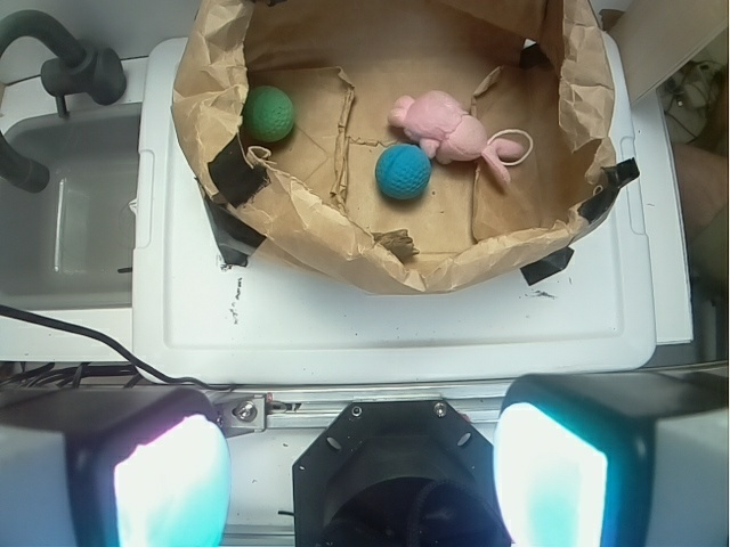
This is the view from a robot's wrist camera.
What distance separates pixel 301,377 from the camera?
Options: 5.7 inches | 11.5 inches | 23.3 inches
11.5 inches
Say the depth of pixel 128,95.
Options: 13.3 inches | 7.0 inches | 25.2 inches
13.3 inches
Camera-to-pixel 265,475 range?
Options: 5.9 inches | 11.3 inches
11.3 inches
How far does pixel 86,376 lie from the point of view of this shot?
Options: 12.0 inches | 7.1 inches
12.0 inches
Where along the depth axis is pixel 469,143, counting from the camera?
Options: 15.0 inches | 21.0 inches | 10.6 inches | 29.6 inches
10.6 inches
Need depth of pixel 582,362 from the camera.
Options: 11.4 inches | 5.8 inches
11.4 inches
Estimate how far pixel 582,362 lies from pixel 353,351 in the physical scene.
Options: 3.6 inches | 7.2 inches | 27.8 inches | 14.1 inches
7.2 inches
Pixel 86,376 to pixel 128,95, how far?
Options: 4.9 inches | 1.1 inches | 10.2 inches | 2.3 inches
10.2 inches
